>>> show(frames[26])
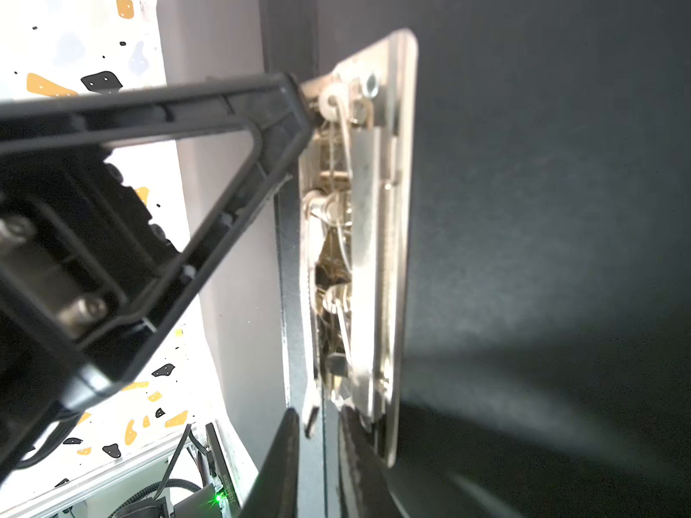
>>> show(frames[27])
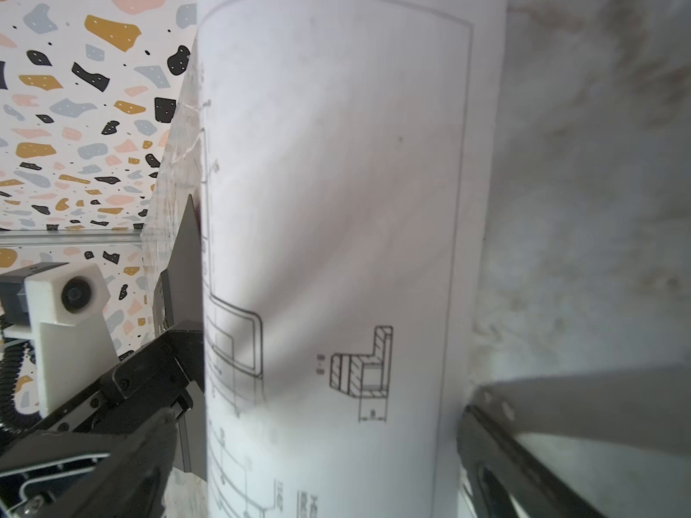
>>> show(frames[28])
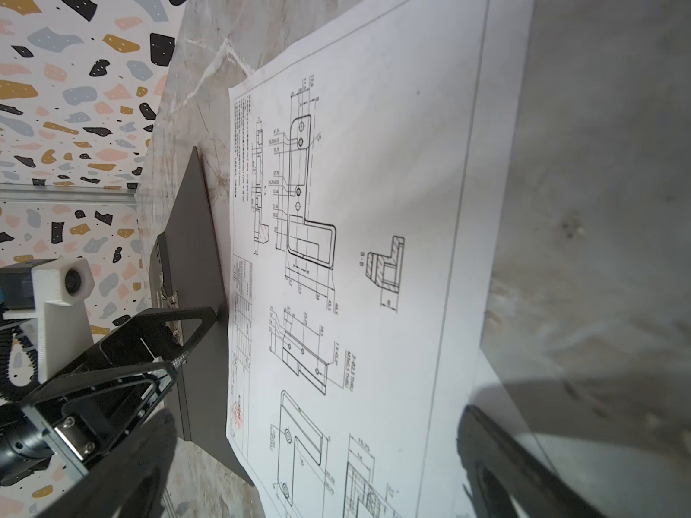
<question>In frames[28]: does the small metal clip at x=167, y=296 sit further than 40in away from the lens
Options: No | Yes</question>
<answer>No</answer>
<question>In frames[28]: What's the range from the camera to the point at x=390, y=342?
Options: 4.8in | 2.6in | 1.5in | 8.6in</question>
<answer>4.8in</answer>
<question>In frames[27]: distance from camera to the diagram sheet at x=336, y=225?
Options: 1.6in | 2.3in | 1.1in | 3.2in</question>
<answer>3.2in</answer>
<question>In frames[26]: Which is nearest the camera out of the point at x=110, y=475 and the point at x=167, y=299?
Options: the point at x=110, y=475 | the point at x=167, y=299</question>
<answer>the point at x=167, y=299</answer>
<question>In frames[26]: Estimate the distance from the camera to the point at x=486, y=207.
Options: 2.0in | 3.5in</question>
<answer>2.0in</answer>
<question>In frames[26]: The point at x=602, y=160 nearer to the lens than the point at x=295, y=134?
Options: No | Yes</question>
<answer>Yes</answer>
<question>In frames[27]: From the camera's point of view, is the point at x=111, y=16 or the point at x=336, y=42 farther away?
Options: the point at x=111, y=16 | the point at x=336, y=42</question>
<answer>the point at x=111, y=16</answer>
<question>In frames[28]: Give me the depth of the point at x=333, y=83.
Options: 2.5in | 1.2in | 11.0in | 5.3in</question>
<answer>5.3in</answer>
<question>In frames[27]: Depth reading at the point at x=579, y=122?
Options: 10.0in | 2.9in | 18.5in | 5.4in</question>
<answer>2.9in</answer>
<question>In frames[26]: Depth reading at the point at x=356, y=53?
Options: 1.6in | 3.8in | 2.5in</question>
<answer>2.5in</answer>
